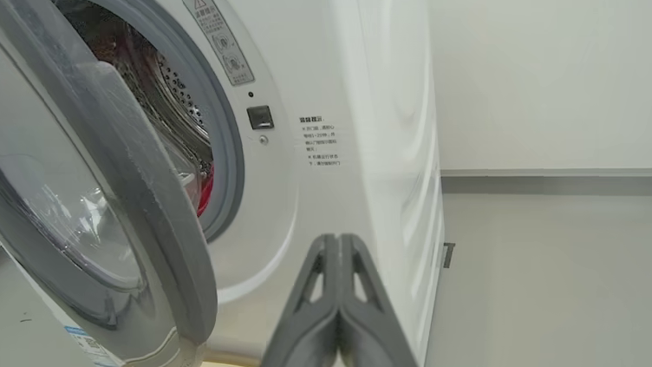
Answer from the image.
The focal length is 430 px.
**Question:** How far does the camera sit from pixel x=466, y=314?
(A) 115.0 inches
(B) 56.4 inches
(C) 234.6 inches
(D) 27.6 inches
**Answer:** (D) 27.6 inches

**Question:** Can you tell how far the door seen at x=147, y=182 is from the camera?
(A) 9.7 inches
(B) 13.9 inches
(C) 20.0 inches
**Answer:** (A) 9.7 inches

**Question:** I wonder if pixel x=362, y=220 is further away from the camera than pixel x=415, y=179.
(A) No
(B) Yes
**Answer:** (A) No

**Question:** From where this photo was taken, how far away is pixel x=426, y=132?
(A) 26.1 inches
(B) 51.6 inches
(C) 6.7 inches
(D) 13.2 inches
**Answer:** (A) 26.1 inches

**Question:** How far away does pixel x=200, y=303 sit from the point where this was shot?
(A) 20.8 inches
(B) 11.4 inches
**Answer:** (B) 11.4 inches

